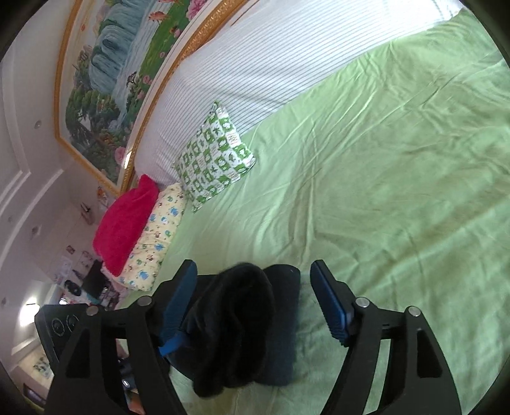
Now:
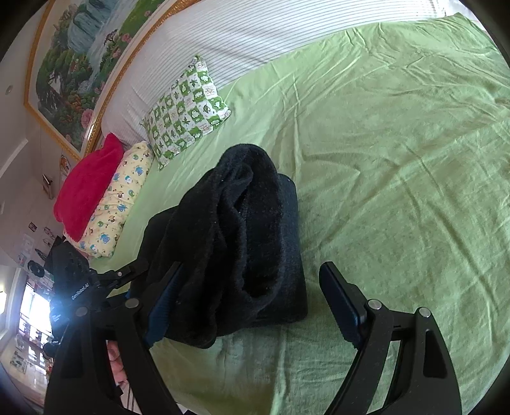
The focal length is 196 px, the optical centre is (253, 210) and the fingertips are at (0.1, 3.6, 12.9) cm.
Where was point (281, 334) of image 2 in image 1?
[274, 391]
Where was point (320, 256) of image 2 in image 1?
[310, 340]
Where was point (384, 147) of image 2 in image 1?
[386, 235]
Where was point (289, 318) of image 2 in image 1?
[279, 383]
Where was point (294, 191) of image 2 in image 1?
[295, 279]
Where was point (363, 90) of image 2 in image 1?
[377, 146]
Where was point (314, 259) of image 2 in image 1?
[305, 341]
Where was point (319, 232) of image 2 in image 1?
[313, 319]
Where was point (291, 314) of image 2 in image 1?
[280, 381]
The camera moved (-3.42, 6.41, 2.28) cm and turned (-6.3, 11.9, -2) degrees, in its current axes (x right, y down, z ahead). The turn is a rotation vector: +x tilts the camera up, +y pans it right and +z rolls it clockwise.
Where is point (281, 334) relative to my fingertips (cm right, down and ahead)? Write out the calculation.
Same point in image 1: (274, 391)
Lens distortion: large, but it mostly cancels out here
Corrected for the turn = (274, 391) rotated by (6.3, -11.9, 2) degrees = (228, 355)
Shift in x = 228 − 281 = -53 px
Pixels from centre = 228 − 253 = -25 px
Depth = (focal length × move right − pixels from centre × move ahead) / shift = (196 × (-3.42) − (-25) × 2.28) / (-53) = (-670.32 − (-57)) / (-53) = -613.32 / (-53) = 11.6 cm
Right of the camera ≈ 2.0 cm
Down from the camera ≈ 8.7 cm
Offset = (right, down, depth) − fingertips = (2.0, 8.7, 11.6) − (0.1, 3.6, 12.9) = (1.9, 5.1, -1.3) cm
Between the fingers? no
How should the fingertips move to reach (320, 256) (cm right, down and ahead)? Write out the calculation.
Same point in image 1: (310, 340)
Lens distortion: too large to triangulate
Estimated depth ≈ 13.5 cm
Right of the camera ≈ 4.9 cm
Down from the camera ≈ 3.4 cm
Offset = (right, down, depth) − fingertips = (4.9, 3.4, 13.5) − (0.1, 3.6, 12.9) = (4.8, -0.2, 0.6) cm
Between the fingers? maybe
